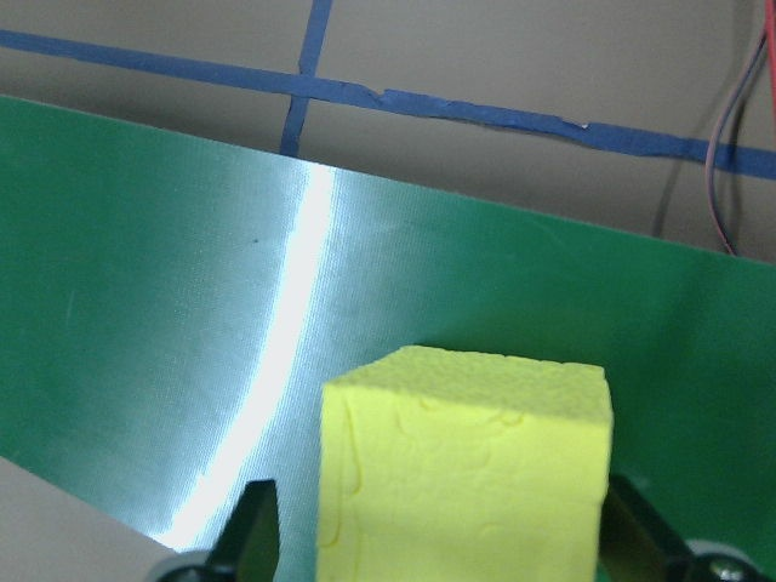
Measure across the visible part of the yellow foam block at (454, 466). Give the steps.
True size ≈ 6.4 cm
Edges: (320, 462), (607, 471)
Apparent size = √((607 − 320)² + (471 − 462)²) = 287 px
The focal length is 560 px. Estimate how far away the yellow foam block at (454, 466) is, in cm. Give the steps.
Distance from the camera = focal length × true size ÷ apparent size = 560 × 6.4 ÷ 287 = 12.5 cm
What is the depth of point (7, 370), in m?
0.23
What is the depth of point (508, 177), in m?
0.23
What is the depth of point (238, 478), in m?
0.20
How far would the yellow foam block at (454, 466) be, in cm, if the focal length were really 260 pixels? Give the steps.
Distance from the camera = focal length × true size ÷ apparent size = 260 × 6.4 ÷ 287 = 5.8 cm
